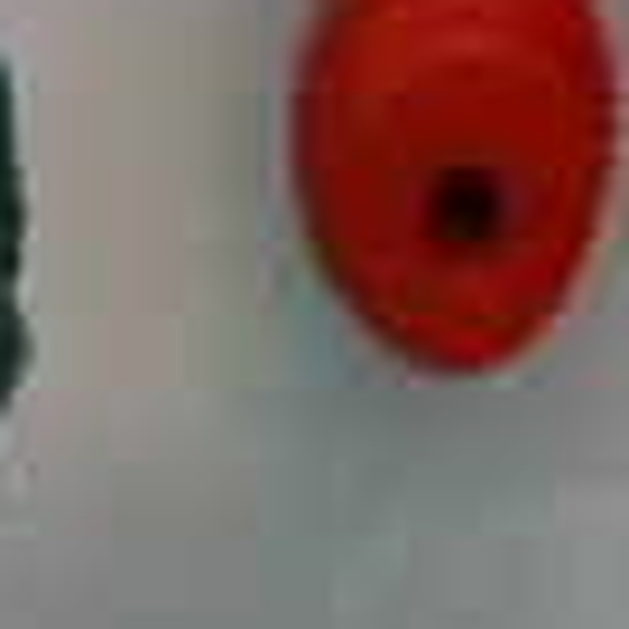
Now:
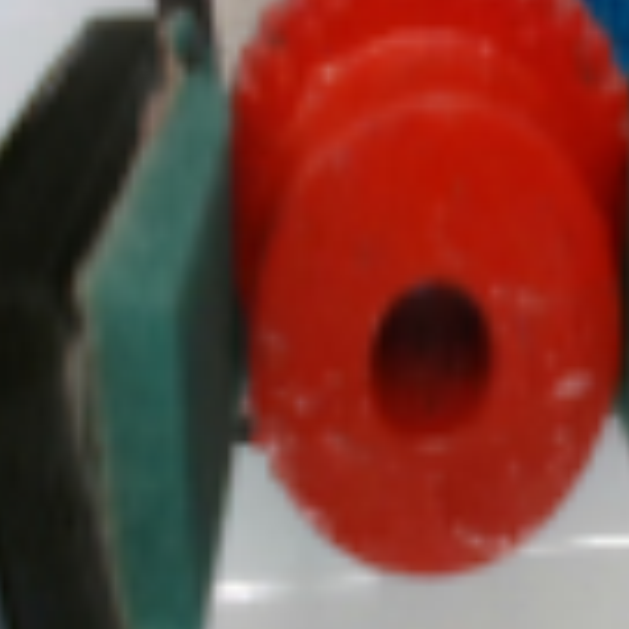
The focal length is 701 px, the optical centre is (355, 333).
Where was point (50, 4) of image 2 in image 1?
out of view
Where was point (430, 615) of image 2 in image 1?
out of view
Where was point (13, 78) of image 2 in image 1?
out of view
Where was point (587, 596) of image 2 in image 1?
out of view
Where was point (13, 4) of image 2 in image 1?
out of view
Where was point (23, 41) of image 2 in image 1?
out of view
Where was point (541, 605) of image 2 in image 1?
out of view
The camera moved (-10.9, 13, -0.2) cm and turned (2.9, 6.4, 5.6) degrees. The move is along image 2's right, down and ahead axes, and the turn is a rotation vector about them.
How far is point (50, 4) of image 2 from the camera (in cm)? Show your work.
In image 1: out of view, so can't triangulate
Estimated depth ≈ 29.4 cm
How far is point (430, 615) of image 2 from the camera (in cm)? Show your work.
In image 1: out of view, so can't triangulate
Estimated depth ≈ 37.3 cm
